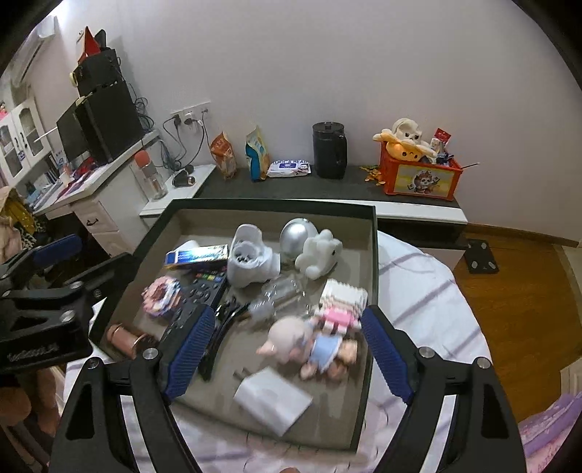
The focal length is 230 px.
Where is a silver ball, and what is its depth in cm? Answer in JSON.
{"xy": [298, 230], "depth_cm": 23.7}
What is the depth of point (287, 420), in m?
0.12
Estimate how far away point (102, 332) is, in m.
0.18
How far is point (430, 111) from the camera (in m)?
0.69
